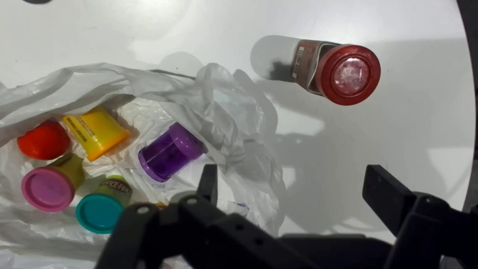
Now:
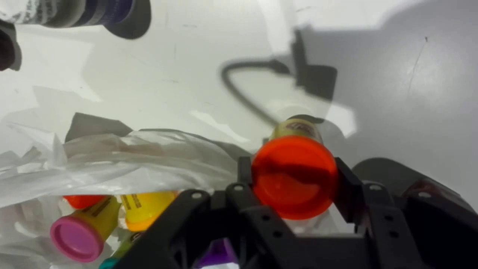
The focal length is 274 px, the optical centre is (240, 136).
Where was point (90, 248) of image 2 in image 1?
[60, 197]
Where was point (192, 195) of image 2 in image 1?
on the gripper
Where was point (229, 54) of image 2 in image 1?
out of view
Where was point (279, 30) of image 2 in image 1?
out of view
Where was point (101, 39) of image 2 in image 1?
[20, 9]
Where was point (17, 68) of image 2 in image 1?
out of view
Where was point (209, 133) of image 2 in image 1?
[135, 62]
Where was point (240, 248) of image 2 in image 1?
on the gripper
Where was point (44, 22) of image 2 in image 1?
out of view
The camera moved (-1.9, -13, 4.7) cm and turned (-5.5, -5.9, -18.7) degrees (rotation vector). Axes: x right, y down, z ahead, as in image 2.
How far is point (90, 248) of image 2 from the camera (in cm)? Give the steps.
Match in image 1: (60, 197)
Lens distortion: small
With the camera's turn undone = (60, 197) rotated by (5.5, 5.9, 18.7) degrees = (93, 115)
Disparity in y = 115 - 248 = -133 px
Pixels from centre = 115 - 136 = -21 px
Depth = (focal length * move down - pixels from centre * move ahead) / disparity = (274 * (-13) - (-21) * 4.7) / (-133) = (-3562 - (-98.7)) / (-133) = -3463.3 / (-133) = 26.0 cm
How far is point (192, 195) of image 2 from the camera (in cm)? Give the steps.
Match in image 1: it moves with the camera, so can't triangulate
Depth ~ 11.6 cm
